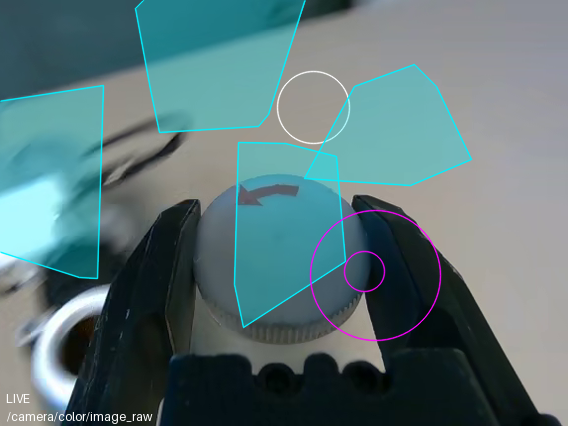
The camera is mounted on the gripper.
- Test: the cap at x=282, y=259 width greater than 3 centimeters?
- yes
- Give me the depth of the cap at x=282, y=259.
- 10.3 centimeters
